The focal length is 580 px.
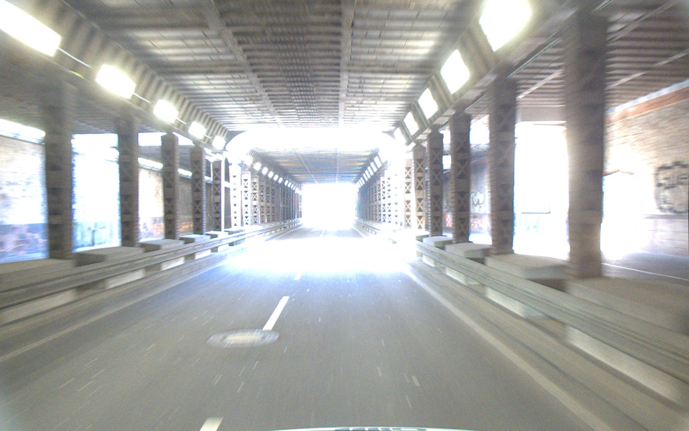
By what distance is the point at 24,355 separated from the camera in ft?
22.4

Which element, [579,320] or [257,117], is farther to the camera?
[257,117]

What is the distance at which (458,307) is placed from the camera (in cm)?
968

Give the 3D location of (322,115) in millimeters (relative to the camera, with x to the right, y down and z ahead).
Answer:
(-997, -3250, 20510)

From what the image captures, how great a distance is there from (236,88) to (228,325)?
8937 millimetres

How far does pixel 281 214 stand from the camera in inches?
1991

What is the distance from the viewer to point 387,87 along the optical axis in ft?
52.2

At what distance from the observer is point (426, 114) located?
16240 mm

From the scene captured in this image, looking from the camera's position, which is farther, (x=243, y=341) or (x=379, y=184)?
(x=379, y=184)

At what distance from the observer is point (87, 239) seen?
2508 cm

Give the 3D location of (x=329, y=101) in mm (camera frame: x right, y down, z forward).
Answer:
(-636, -3235, 17817)

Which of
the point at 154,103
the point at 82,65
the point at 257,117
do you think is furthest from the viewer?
the point at 257,117

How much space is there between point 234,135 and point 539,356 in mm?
19666

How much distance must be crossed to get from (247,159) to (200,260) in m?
12.0

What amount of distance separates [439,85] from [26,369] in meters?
11.0

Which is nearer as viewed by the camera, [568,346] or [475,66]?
[568,346]

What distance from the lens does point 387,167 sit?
101 feet

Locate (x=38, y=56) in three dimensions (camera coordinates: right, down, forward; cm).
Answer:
(-504, -239, 938)

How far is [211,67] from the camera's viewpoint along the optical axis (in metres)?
13.5

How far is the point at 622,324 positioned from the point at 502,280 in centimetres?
370

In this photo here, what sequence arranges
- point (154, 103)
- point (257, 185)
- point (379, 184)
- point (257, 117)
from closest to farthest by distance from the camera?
point (154, 103), point (257, 117), point (257, 185), point (379, 184)

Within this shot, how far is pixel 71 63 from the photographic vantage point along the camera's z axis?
33.3 feet

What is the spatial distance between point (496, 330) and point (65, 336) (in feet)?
18.9
